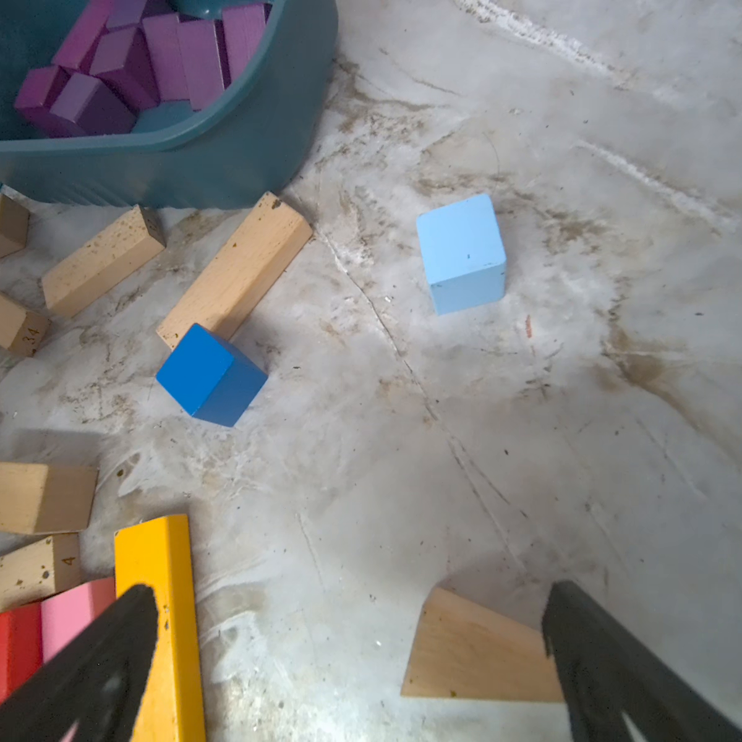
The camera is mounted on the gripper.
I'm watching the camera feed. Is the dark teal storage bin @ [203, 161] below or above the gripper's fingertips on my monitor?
above
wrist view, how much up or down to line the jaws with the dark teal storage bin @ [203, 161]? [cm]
8.2 cm up
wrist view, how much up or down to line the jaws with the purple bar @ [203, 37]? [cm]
14.2 cm up
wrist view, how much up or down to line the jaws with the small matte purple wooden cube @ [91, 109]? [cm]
10.7 cm up
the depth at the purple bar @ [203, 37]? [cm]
24.7 cm
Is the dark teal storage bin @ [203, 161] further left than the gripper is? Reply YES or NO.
YES
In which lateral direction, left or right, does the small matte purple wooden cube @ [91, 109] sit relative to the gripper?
left
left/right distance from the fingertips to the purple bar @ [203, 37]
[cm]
9.2 cm to the left
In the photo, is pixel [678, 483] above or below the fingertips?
above
